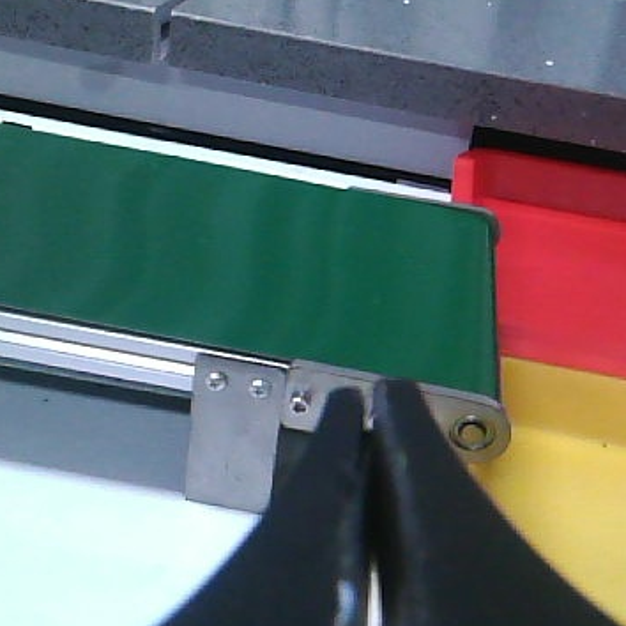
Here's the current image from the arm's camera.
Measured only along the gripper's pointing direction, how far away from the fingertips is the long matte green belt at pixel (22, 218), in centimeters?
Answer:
24.8 cm
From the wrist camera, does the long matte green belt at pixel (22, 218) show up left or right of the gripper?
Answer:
Left
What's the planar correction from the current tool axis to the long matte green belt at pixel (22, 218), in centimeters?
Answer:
Left: 15.1 cm, down: 6.1 cm
